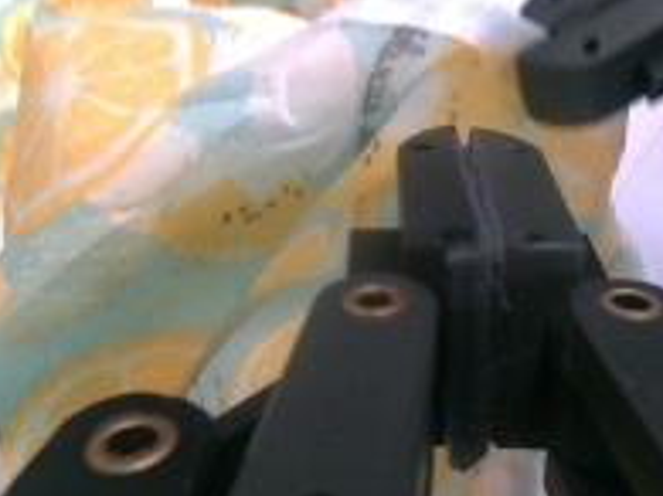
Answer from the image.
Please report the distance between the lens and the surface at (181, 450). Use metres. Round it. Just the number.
0.06

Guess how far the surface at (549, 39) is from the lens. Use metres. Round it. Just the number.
0.15

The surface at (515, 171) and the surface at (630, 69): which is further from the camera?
surface at (630, 69)

